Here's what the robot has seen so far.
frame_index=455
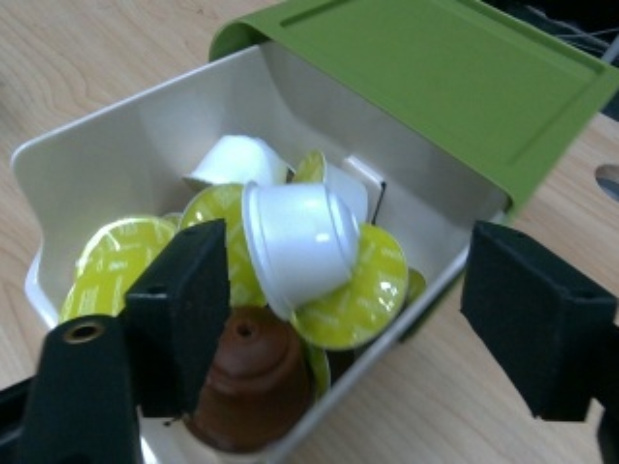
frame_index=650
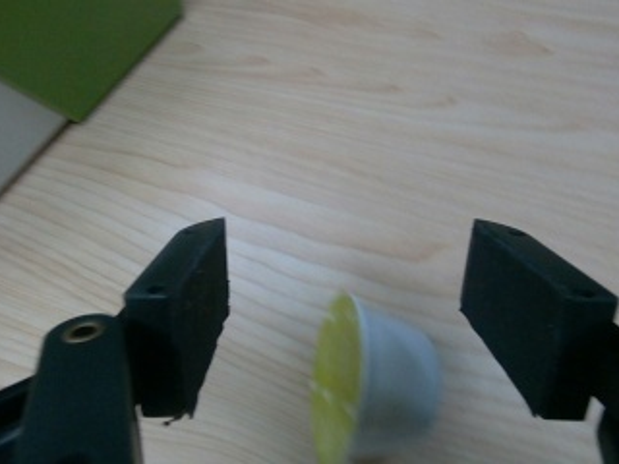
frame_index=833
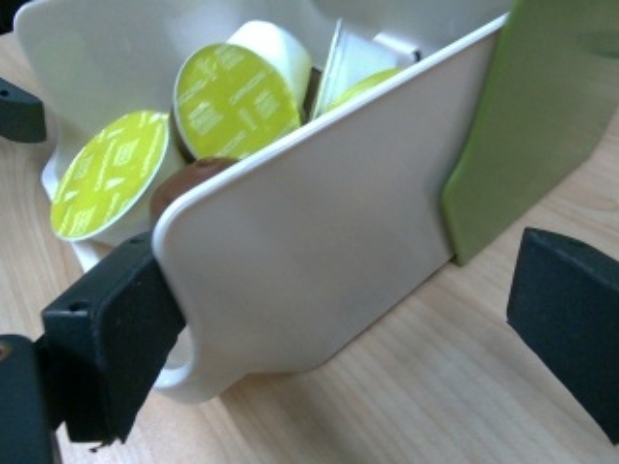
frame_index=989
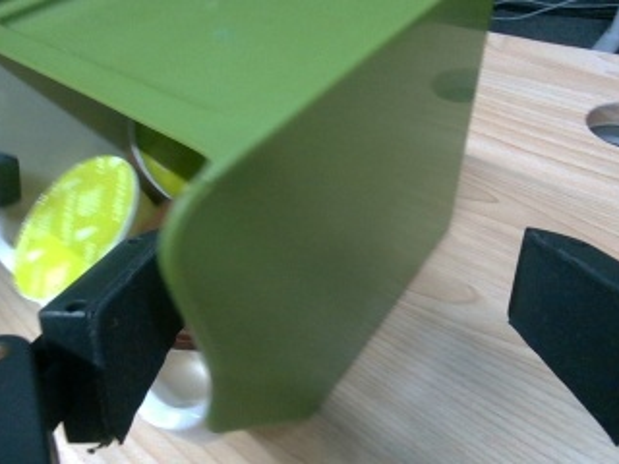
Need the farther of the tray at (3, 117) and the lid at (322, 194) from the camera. The tray
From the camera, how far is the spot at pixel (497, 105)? 287 mm
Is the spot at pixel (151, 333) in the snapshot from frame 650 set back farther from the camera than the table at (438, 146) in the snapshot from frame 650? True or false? False
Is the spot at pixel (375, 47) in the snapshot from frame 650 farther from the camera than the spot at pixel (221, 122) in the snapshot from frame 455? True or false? True
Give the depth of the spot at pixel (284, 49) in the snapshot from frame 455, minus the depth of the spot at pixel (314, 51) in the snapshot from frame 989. 96 mm
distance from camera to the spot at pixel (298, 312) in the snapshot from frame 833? 129 mm
